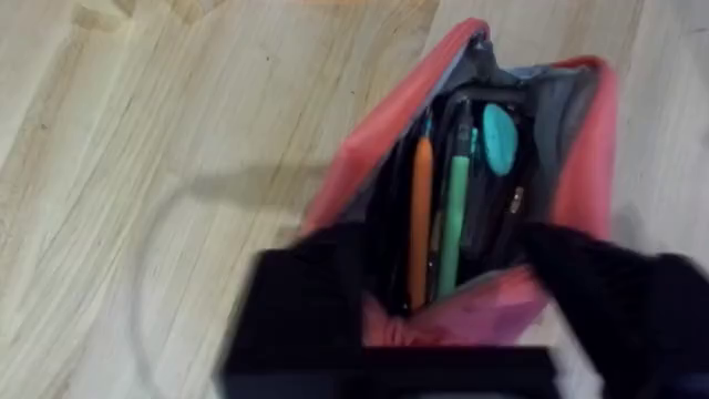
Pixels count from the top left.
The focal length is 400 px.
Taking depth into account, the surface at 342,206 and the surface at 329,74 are 11 cm apart.
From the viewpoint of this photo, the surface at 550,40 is 28 cm away.
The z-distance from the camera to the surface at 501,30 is 28 cm.
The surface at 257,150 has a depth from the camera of 26 cm.
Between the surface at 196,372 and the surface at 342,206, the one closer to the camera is the surface at 342,206.
